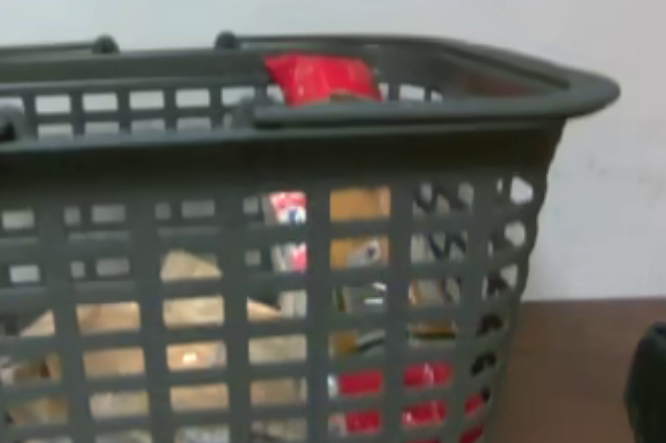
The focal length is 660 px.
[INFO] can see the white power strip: no
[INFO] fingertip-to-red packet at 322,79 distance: 393 millimeters
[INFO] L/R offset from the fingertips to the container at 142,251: 54 millimeters left
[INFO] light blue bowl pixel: not found
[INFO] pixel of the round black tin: not in frame
